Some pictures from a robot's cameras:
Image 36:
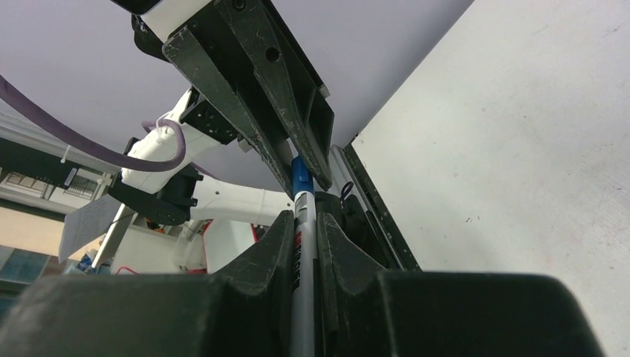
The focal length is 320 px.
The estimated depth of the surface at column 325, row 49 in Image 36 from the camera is 70.0cm.
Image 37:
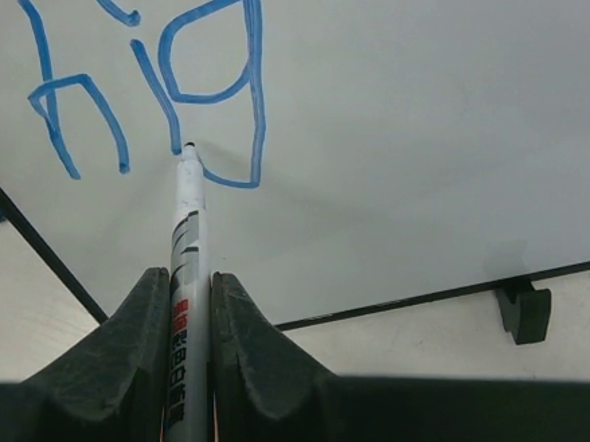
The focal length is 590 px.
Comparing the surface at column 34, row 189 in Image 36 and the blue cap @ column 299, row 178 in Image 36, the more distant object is the surface at column 34, row 189 in Image 36.
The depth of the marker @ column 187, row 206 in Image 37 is 15.6cm.
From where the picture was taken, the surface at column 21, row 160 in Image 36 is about 69.8cm away.
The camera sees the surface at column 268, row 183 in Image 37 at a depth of 20.5cm.
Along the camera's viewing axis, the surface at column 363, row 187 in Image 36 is 71.7cm out.
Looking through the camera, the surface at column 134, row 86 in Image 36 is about 65.7cm away.
